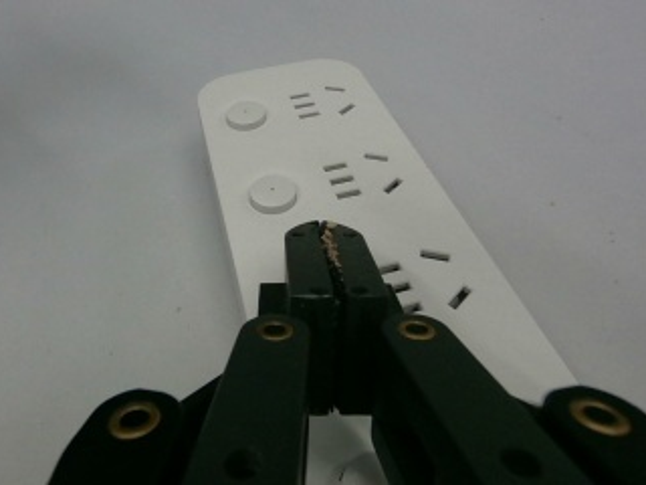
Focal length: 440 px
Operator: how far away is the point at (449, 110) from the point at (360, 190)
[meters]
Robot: I get 0.10 m.
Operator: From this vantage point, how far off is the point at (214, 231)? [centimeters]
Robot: Depth: 16 cm.
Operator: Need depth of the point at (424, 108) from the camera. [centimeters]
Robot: The camera is 21 cm from the point at (424, 108).
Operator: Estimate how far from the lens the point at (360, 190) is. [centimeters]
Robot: Roughly 13 cm.
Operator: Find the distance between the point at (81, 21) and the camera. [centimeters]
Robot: Approximately 28 cm.
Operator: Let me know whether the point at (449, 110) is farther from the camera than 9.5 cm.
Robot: Yes
